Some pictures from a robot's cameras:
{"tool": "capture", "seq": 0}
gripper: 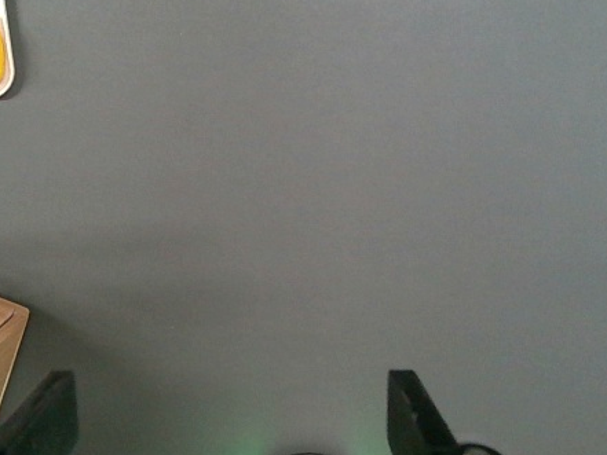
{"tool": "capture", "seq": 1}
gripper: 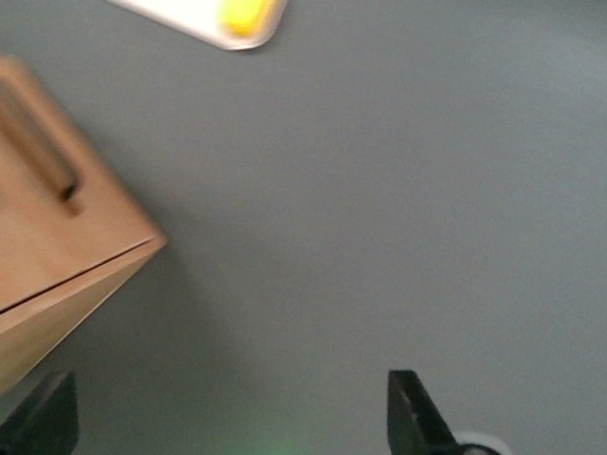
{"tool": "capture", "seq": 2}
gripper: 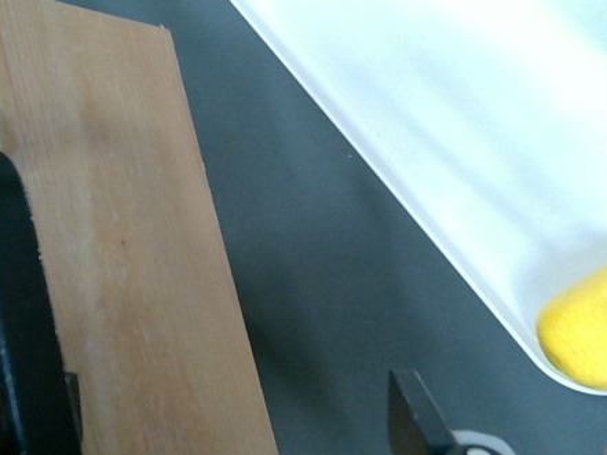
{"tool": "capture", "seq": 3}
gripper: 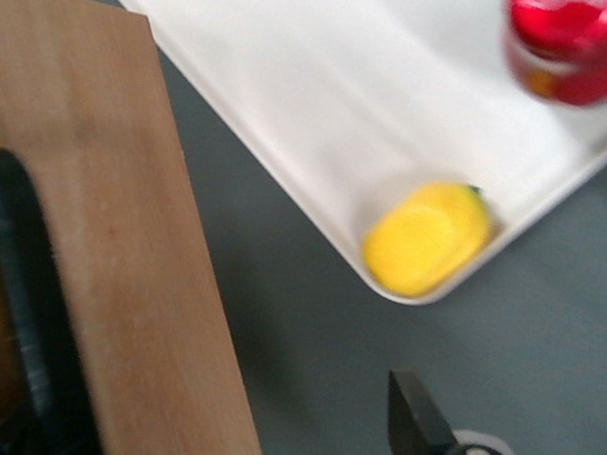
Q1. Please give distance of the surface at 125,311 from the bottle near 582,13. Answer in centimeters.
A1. Around 17.2 cm.

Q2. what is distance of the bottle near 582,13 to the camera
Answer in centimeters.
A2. Around 16.6 cm.

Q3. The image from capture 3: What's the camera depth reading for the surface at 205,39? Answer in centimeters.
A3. Around 39.2 cm.

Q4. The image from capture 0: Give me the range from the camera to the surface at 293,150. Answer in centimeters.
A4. Around 62.7 cm.

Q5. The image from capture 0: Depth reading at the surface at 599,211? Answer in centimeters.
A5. Around 67.9 cm.

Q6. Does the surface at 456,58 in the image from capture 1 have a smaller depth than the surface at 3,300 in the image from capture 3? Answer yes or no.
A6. No.

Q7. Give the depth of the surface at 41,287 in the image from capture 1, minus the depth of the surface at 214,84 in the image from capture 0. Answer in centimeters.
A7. -13.1 cm.

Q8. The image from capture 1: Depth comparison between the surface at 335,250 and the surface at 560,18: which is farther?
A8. The surface at 335,250.

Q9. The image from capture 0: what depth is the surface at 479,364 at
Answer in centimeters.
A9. Around 73.3 cm.

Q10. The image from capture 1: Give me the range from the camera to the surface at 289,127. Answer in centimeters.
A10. Around 63.8 cm.

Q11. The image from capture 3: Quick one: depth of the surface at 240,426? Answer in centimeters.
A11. Around 19.4 cm.

